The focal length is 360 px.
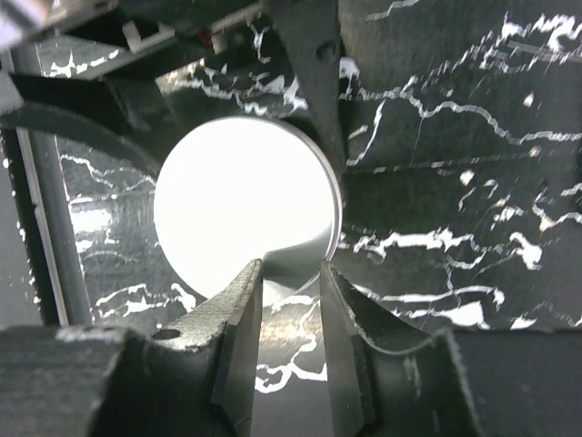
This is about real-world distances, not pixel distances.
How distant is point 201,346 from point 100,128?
11.6 cm

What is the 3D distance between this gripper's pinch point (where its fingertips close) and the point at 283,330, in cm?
9.7

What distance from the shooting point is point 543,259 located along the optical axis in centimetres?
19.6

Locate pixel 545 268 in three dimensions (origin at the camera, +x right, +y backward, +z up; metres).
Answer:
(0.140, -0.196, -0.025)

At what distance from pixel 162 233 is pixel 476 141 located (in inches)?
6.64

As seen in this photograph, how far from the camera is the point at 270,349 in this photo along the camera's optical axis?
0.235m

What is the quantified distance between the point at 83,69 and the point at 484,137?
24.6cm

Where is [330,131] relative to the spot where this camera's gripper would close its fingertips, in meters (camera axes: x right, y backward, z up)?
(0.018, -0.016, 0.061)

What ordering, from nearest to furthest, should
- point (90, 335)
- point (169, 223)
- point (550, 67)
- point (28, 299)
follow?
point (90, 335) < point (169, 223) < point (550, 67) < point (28, 299)

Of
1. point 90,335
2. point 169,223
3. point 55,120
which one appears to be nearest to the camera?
point 90,335

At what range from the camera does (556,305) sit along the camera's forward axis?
0.198 m

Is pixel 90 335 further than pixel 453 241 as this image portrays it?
No

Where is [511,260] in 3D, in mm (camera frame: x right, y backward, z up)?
(122, -199, -22)

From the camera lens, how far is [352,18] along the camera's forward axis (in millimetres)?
193

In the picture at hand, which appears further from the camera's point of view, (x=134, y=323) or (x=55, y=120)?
(x=134, y=323)

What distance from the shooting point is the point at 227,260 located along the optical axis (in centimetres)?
15.4

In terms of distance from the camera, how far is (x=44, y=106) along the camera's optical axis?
11.8 centimetres

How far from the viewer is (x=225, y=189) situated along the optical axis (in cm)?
15.0

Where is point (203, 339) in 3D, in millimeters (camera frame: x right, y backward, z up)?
(-18, -72, -24)

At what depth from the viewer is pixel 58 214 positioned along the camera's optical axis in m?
0.251

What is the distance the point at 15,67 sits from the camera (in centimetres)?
23.6

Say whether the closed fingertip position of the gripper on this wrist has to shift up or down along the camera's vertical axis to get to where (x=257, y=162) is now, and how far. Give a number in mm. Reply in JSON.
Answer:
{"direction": "up", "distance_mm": 44}

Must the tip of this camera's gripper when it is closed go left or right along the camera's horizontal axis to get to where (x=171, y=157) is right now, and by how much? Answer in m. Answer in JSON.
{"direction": "left", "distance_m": 0.052}

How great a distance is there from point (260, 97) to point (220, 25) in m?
0.056

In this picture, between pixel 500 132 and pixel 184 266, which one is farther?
pixel 500 132
